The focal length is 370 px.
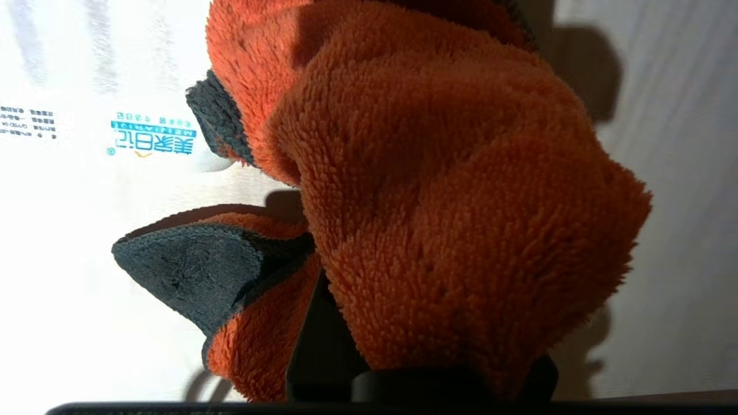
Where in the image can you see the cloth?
(438, 190)

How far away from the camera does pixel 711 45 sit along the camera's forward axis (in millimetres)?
144

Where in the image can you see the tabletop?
[680,173]
